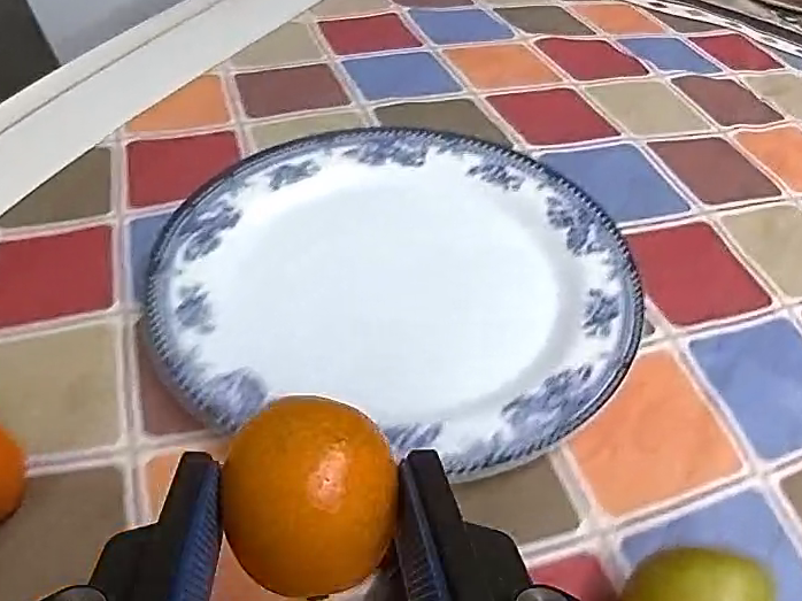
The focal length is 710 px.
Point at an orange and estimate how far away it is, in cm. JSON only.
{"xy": [307, 478], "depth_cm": 10.7}
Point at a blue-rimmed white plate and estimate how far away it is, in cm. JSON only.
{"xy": [434, 282], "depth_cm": 31.5}
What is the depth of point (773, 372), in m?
0.27
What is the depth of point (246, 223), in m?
0.35
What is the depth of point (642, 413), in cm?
25.7
